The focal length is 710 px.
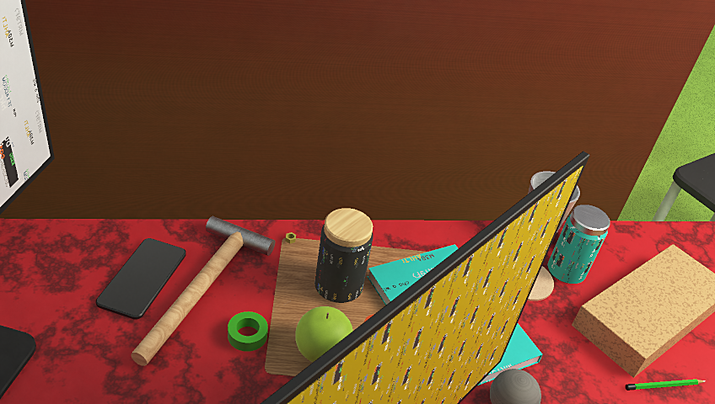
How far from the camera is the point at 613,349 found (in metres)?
1.044

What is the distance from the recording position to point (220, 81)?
1.372 metres

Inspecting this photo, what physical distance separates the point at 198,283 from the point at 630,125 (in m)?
1.048

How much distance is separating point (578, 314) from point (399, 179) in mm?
620

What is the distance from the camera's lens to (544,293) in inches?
44.61

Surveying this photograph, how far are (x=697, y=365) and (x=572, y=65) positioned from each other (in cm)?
66.0

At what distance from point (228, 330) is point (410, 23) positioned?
0.689 metres

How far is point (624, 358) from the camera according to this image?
1033mm

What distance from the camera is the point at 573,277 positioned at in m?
1.145

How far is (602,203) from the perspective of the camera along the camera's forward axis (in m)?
1.741

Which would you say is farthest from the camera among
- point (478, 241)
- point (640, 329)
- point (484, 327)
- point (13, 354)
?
point (640, 329)

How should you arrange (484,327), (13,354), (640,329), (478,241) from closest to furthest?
(478,241) < (484,327) < (13,354) < (640,329)

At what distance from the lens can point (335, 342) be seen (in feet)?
3.067

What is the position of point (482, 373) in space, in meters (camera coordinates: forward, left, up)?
(0.869, -0.153, -0.210)

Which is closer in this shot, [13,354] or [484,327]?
[484,327]

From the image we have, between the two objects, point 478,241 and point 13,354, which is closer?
point 478,241

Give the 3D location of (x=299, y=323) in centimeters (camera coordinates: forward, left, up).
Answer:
(95.9, 7.8, -16.4)

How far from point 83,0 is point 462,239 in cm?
77.2

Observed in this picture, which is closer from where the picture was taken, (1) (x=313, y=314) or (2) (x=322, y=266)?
(1) (x=313, y=314)

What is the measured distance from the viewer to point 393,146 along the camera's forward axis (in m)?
1.535

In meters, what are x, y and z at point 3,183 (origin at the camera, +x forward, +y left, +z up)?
(0.909, 0.452, 0.023)

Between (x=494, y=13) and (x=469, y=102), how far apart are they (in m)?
0.201

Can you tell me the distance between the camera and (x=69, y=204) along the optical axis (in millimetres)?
1524
